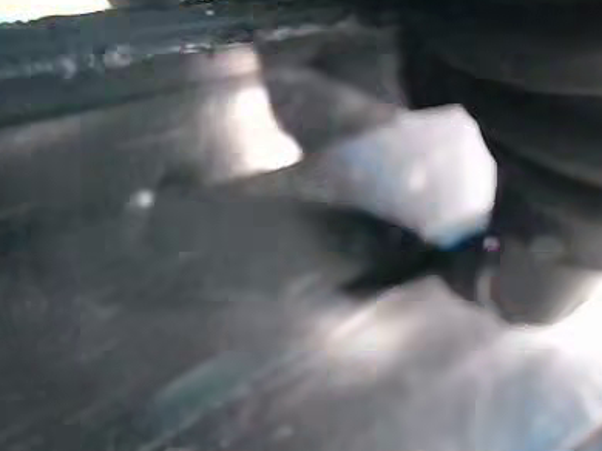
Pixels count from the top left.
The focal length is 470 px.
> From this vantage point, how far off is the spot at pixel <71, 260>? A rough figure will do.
It's roughly 0.07 m from the lens.
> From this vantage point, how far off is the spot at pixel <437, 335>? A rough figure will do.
It's roughly 0.11 m from the lens.
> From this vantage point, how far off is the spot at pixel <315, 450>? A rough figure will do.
It's roughly 0.10 m from the lens.
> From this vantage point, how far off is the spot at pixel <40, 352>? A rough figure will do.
It's roughly 0.07 m from the lens.
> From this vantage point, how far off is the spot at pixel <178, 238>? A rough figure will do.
It's roughly 0.08 m from the lens.
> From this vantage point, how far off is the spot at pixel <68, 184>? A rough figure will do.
It's roughly 0.07 m from the lens.
